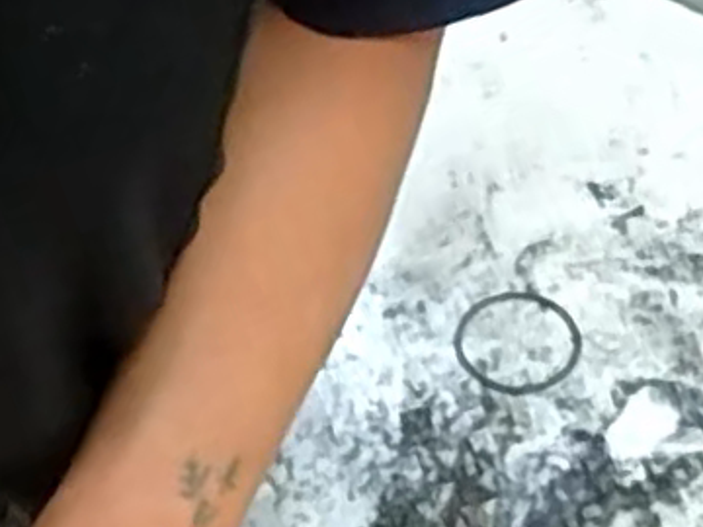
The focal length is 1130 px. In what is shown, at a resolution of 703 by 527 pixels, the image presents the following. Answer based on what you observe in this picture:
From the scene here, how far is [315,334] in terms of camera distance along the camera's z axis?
0.334 meters

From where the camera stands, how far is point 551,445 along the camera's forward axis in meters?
0.505

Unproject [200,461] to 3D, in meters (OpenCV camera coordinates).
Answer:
(-0.041, 0.054, 0.304)

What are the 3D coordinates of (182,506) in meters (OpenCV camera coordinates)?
(-0.045, 0.065, 0.299)

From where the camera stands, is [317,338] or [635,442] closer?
[317,338]

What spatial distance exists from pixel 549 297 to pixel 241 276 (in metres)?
0.275

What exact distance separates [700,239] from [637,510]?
161 mm

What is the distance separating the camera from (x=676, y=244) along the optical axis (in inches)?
22.76

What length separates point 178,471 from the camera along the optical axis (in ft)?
0.985

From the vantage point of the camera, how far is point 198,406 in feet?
1.005

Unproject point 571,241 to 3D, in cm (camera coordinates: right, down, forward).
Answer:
(11.1, -1.1, 58.0)

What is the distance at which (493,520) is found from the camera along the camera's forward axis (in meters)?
0.483

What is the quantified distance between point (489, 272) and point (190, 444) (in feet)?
0.962

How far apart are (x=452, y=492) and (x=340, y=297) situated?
0.182 m

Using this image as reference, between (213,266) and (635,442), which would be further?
(635,442)

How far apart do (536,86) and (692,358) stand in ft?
0.667

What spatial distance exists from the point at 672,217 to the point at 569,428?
14.1 centimetres

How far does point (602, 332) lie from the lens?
1.784ft

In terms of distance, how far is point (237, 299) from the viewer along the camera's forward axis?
12.44 inches

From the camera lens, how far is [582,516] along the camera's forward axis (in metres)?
0.483
